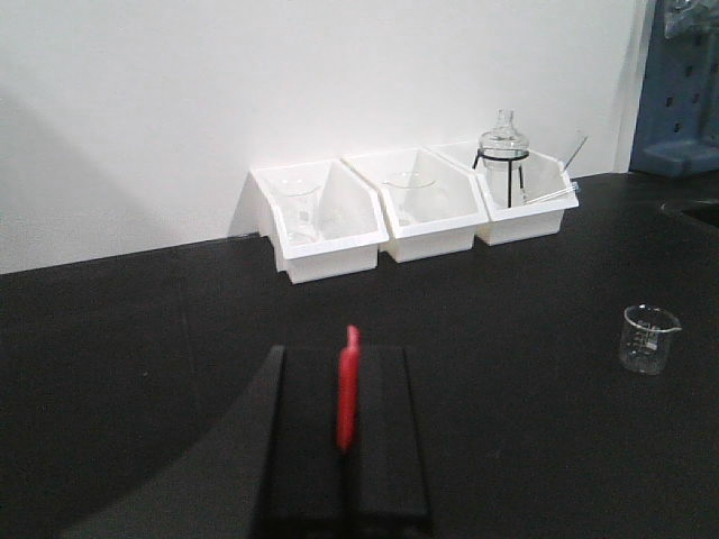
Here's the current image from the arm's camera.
Q: Give the depth of the spot at pixel 157,436 relative to the camera. (in cm)
A: Roughly 52.9 cm.
Q: The spot at pixel 591,405 to the spot at pixel 419,197, how far (cm)?
A: Roughly 38.0 cm.
Q: The spot at pixel 263,357 further away than the spot at pixel 346,274? Write 1 for yes and 0 for no.
A: 0
